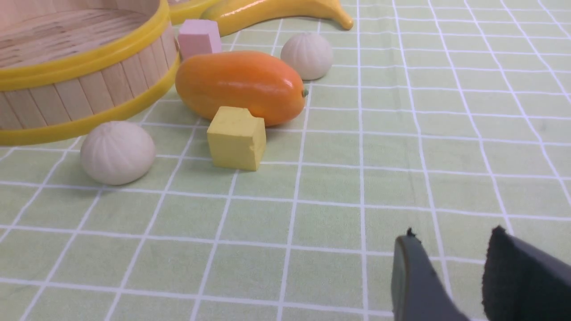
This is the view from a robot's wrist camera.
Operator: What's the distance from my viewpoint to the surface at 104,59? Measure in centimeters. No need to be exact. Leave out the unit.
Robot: 34
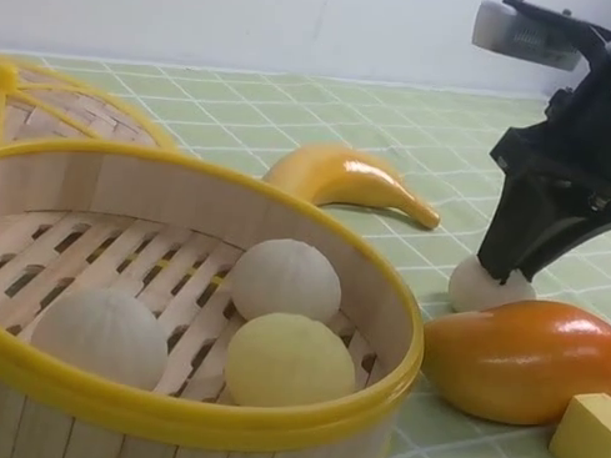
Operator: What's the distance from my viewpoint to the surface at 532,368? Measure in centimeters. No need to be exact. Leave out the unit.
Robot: 55
